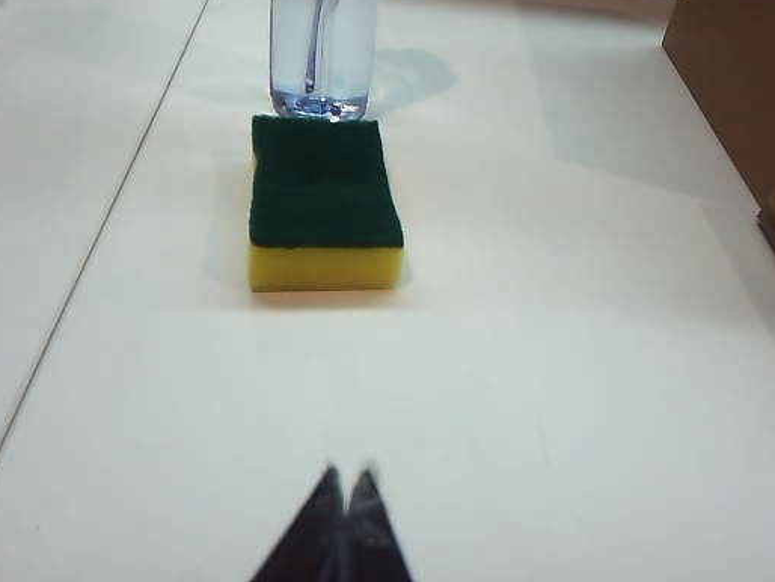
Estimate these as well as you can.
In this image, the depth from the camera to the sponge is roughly 12.5 inches.
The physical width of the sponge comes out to 2.6 inches.
